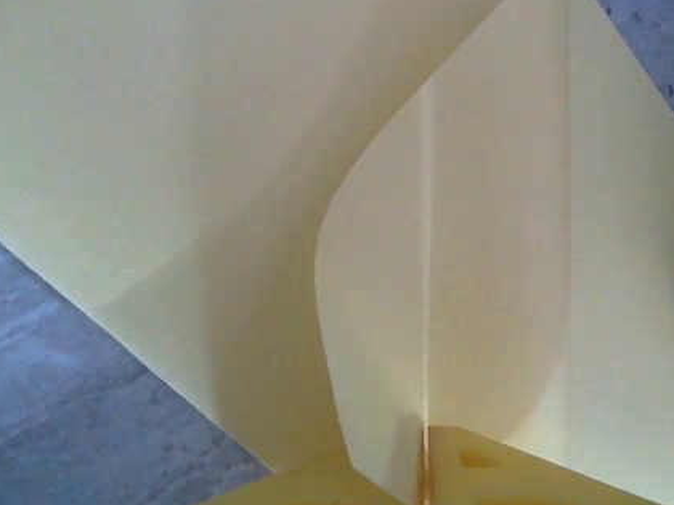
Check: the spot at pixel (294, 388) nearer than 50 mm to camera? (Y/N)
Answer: N
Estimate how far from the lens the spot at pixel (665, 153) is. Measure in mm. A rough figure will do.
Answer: 113 mm
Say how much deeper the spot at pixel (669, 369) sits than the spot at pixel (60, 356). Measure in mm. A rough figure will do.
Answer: 32 mm
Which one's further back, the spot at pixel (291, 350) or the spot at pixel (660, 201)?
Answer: The spot at pixel (660, 201)
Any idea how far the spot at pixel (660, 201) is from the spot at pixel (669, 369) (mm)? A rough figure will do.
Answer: 33 mm
